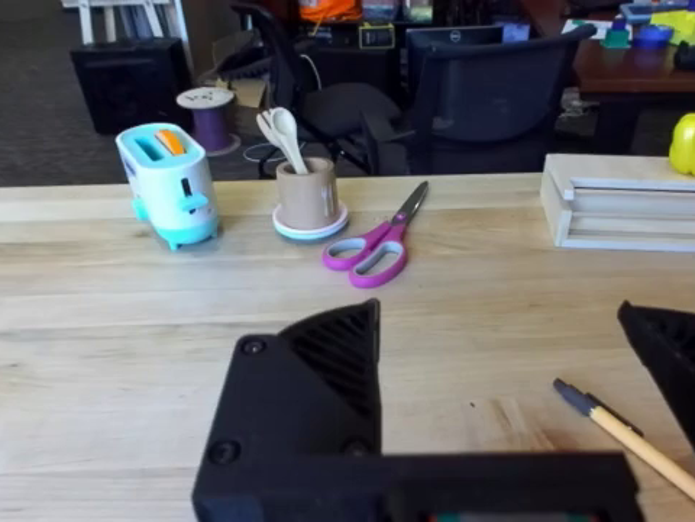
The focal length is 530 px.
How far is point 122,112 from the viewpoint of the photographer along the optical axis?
10.306ft

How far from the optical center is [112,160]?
2755 millimetres

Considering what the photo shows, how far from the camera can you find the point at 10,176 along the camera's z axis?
8.779 ft

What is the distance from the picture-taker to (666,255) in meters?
0.458

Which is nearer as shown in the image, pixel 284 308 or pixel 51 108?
pixel 284 308

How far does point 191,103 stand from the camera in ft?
8.914

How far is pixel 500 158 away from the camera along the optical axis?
5.044 ft

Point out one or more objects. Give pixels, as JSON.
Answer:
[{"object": "pen", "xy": [637, 450]}]

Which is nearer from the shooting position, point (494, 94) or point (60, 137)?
point (494, 94)

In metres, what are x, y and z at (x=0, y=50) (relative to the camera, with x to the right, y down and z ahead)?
(-2.768, -1.688, 4.466)

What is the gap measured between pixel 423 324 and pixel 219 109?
99.74 inches

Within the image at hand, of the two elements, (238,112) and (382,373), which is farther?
(238,112)

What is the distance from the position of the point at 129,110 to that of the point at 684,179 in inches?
125.30

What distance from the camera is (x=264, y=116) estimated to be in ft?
1.710

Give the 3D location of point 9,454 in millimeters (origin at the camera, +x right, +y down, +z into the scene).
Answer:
(-212, 122, 348)

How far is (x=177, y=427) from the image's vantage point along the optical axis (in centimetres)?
35.4

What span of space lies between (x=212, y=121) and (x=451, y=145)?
63.74 inches

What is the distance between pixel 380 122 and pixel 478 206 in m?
1.069
